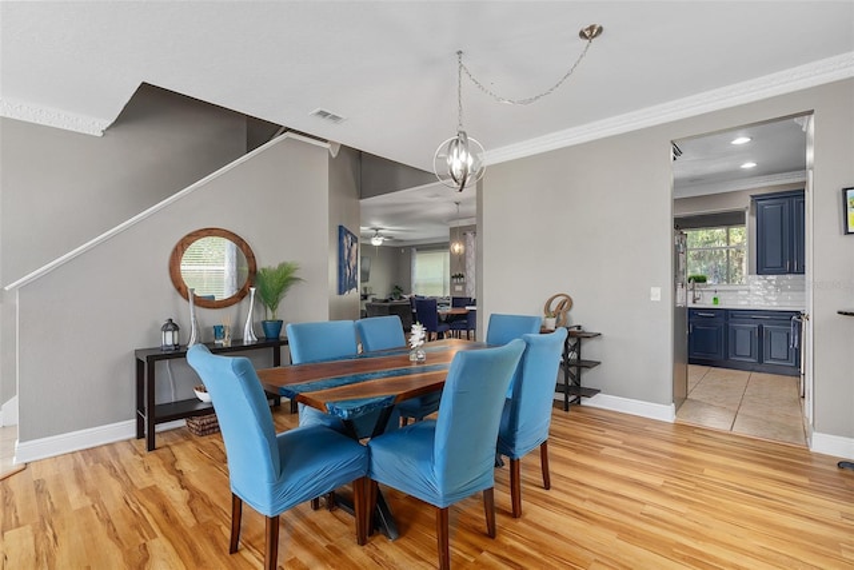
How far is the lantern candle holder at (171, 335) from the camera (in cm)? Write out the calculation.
Opposite edges: (170, 318), (170, 349)
True size ≈ 25.5 cm
Size in pixels = 349 - 318 = 31 px
Focal length ≈ 400 px
Depth = focal length × true size / size in pixels = 400 × 25.5 / 31 = 329.0 cm
